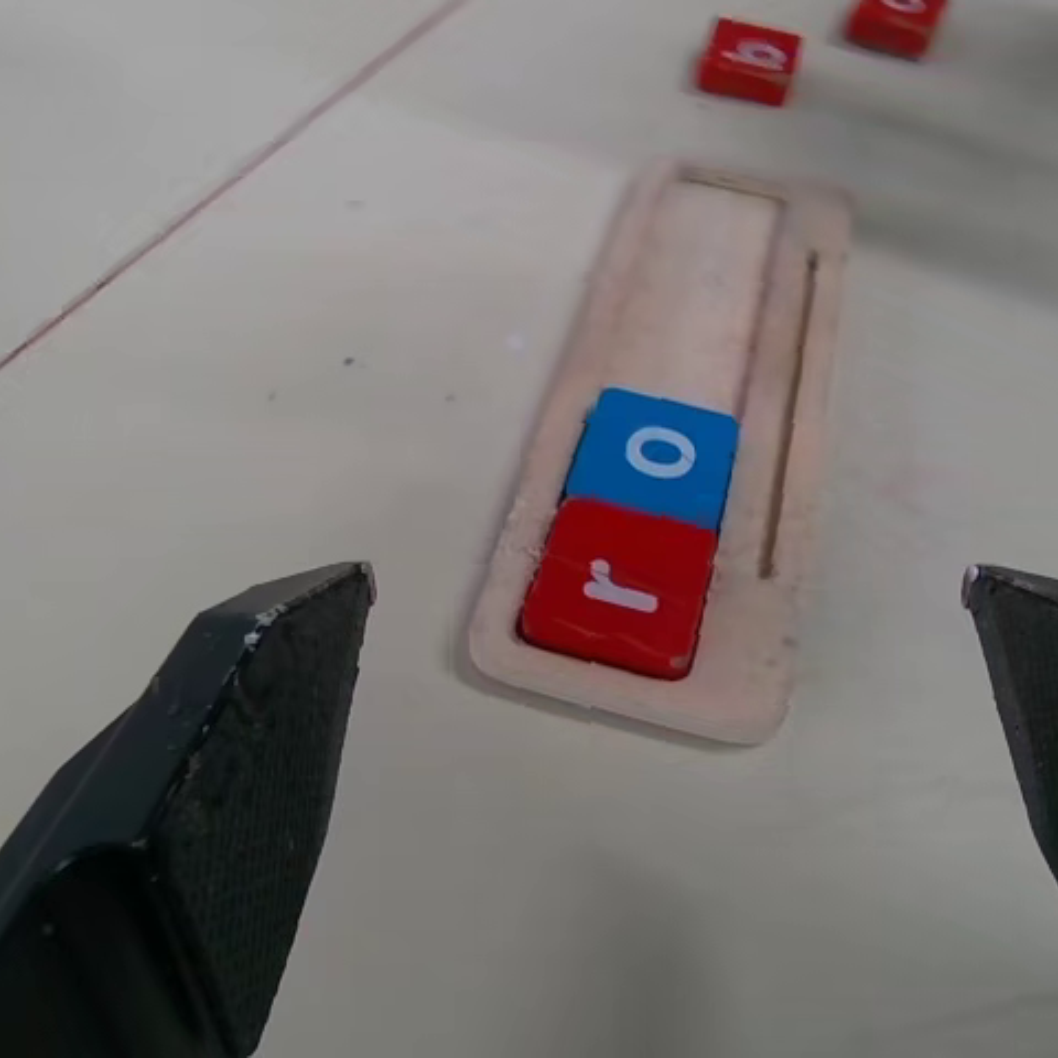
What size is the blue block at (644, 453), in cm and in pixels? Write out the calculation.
Real size: about 2.9 cm
Edges: (583, 440), (729, 473)
Size in pixels = sqrt((729 - 583)^2 + (473 - 440)^2) = 150 px
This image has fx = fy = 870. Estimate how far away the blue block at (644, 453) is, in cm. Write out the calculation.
Depth = focal length * real size / size in pixels = 870 * 2.9 / 150 = 16.8 cm
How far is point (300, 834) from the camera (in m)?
0.078
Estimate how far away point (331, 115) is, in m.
0.240
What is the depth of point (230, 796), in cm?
6.6
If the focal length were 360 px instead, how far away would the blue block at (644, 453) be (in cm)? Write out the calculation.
Depth = focal length * real size / size in pixels = 360 * 2.9 / 150 = 7.0 cm
